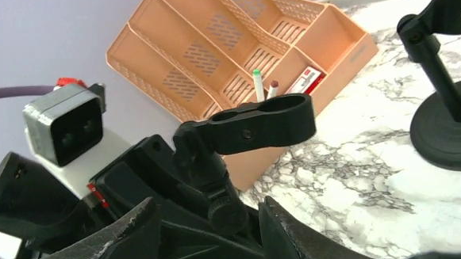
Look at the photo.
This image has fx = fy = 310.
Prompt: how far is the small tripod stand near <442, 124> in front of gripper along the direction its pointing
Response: Roughly 17.7 cm

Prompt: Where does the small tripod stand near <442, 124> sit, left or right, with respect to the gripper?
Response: Right

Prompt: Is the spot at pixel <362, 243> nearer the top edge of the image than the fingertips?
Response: No

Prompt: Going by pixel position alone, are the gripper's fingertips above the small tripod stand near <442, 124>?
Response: No

